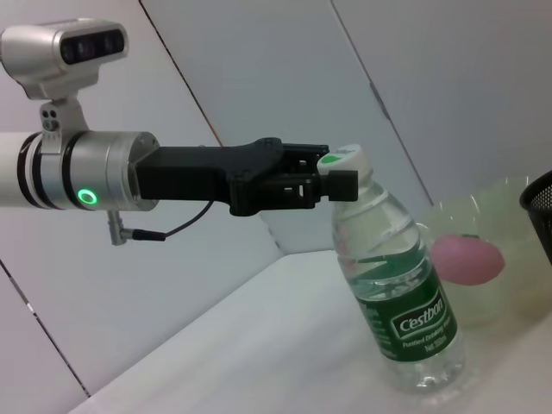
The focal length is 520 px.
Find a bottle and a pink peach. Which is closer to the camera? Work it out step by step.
Bottle: pixel (401, 303), depth ≈ 36.0 cm
Pink peach: pixel (468, 260), depth ≈ 46.1 cm
Comparison: 36.0 < 46.1
Closer to the camera: bottle
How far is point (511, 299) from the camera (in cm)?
42.9
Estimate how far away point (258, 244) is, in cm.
97.3
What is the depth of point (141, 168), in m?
0.366
